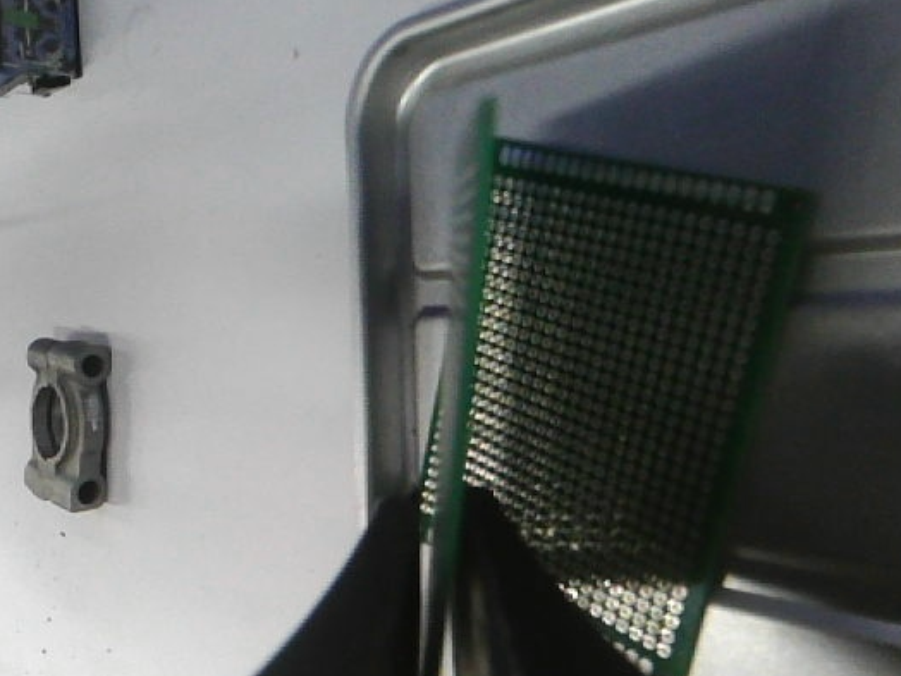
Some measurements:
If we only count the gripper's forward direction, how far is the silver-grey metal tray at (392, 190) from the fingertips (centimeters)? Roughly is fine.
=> ~8cm
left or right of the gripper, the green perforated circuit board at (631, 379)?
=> right
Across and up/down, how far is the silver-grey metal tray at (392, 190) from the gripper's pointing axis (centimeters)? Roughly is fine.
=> left by 1cm; up by 4cm
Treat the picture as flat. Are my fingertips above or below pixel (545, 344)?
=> below
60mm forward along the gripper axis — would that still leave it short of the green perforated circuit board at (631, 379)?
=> no
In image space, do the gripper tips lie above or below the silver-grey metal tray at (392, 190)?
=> below
